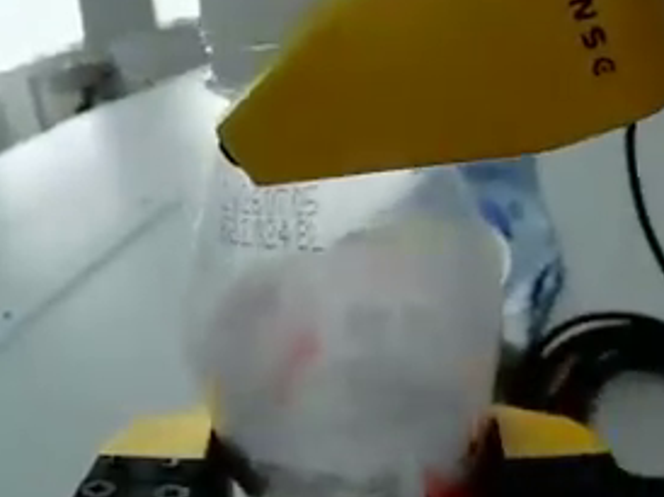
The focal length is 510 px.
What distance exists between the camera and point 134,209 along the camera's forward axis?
48.0cm

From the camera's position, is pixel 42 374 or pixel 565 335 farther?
pixel 42 374

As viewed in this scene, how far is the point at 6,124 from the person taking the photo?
2.702 m

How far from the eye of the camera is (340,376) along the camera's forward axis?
3.03 inches

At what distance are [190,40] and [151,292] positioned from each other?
149.9cm

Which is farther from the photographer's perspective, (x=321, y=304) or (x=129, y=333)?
(x=129, y=333)

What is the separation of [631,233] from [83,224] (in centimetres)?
47.3

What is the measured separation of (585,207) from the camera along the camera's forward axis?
35.4 cm

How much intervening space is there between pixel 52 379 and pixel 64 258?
6.59 inches

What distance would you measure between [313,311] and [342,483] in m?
0.034

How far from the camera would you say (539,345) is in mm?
223

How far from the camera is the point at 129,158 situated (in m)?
0.644

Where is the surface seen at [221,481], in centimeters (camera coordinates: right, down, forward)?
(-2.1, 4.6, 9.2)

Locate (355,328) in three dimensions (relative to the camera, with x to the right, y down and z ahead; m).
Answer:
(0.003, 0.012, 0.075)

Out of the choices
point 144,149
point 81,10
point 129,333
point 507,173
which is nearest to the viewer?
point 129,333

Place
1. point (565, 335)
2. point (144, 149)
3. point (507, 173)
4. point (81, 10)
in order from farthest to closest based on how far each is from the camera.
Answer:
1. point (81, 10)
2. point (144, 149)
3. point (507, 173)
4. point (565, 335)

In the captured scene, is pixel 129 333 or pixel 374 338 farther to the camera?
pixel 129 333

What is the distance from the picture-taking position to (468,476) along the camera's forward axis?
0.093m

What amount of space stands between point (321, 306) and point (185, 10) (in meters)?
2.876

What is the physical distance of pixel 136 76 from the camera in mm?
1357

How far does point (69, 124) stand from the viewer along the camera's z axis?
958 mm

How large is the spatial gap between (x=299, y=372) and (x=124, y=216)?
0.434 m

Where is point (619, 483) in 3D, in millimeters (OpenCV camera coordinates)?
(50, 43, 74)
